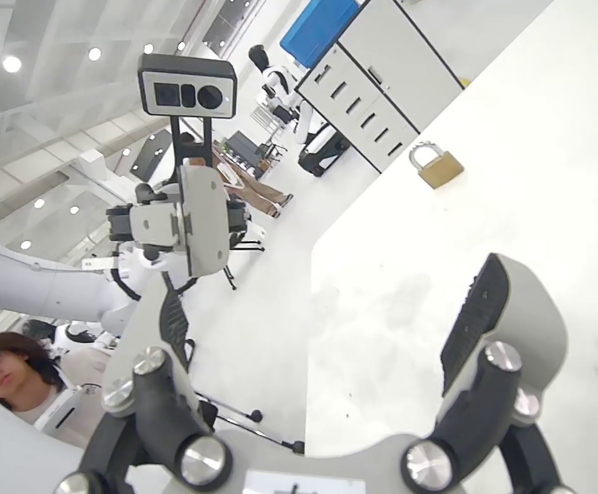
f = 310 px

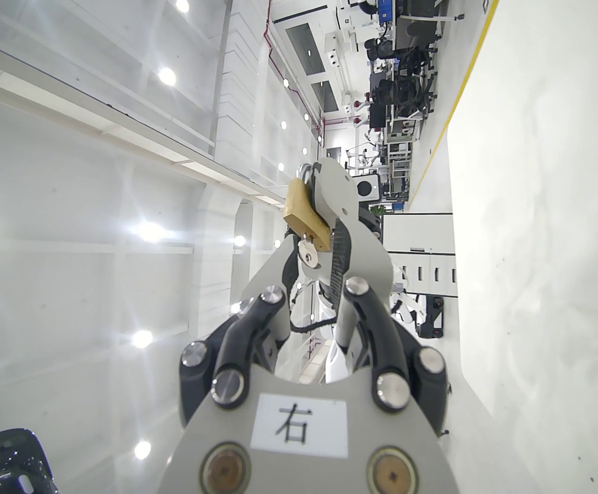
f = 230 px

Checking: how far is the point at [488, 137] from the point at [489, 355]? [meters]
0.34

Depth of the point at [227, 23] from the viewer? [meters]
3.77

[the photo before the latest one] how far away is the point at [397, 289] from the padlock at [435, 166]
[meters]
0.16

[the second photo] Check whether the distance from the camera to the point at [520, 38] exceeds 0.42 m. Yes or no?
no

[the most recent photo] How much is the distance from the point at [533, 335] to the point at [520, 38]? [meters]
0.33

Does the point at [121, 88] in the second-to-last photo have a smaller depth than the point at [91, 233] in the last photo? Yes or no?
no

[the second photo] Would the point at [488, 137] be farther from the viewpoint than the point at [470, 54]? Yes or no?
no

